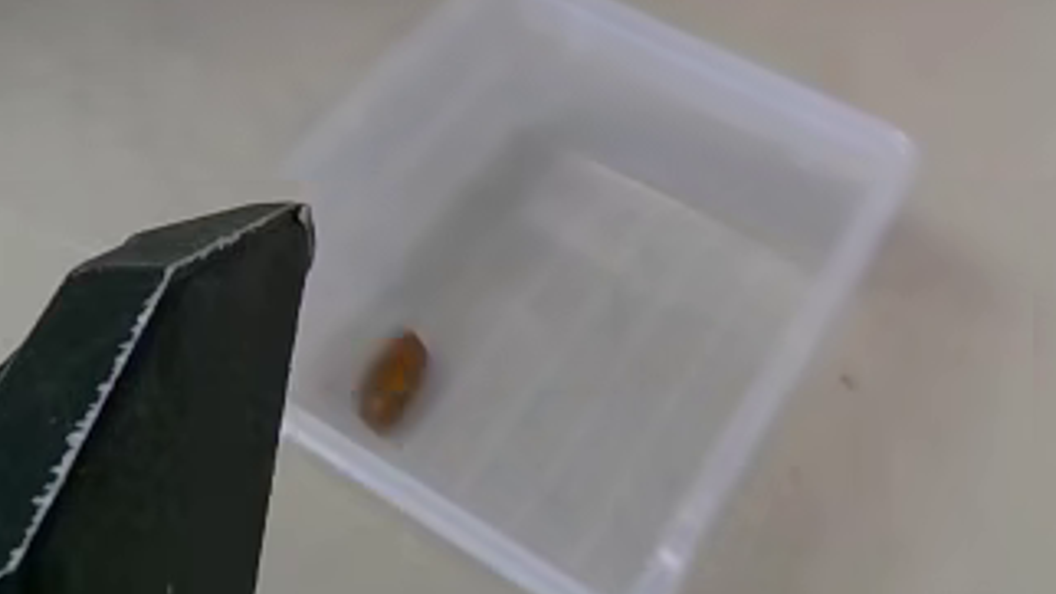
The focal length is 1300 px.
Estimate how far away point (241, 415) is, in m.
0.087
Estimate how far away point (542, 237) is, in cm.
27.9
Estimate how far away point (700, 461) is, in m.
0.246
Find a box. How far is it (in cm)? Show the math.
Pixel: (605, 290)
Edges: (411, 516), (683, 33)
Size in pixels = √((683 − 411)² + (516 − 33)²) = 554 px
Actual size ≈ 12.0 cm
Distance = focal length × actual size / size in pixels = 1300 × 12.0 / 554 = 28.2 cm
